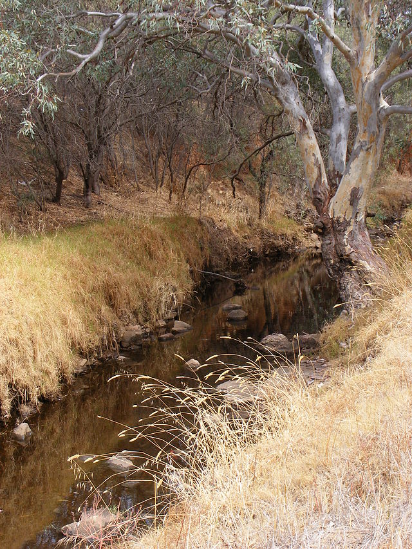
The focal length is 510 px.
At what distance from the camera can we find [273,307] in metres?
12.0

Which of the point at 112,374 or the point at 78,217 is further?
the point at 78,217

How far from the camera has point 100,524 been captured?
4.01 meters

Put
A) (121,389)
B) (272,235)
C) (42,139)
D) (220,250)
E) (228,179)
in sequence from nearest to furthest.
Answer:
(121,389) < (42,139) < (220,250) < (272,235) < (228,179)

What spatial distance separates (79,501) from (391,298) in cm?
457

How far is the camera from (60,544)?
429 cm

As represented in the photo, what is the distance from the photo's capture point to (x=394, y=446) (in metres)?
3.06

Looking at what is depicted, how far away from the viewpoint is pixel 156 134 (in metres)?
17.2

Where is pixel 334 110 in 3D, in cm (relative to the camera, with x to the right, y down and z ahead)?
(231, -295, 925)

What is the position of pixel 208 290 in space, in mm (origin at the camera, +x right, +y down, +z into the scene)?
(73, 408, 13039)

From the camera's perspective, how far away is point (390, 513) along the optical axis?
2.54 m

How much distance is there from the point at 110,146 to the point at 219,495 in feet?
44.8

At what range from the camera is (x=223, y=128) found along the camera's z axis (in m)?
13.9

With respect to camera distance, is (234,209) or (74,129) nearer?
(74,129)

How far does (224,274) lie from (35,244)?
6.09 meters

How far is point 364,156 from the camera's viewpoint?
834 cm

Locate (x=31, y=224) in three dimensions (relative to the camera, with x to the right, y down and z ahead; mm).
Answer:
(-3782, -1073, 11133)

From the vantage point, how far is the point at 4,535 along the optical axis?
448cm

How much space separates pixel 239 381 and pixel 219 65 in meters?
6.57

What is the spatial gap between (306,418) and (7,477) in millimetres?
3302

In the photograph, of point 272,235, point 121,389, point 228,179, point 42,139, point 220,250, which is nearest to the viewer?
point 121,389

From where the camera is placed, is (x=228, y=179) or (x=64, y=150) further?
(x=228, y=179)

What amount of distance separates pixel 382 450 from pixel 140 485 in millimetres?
2917
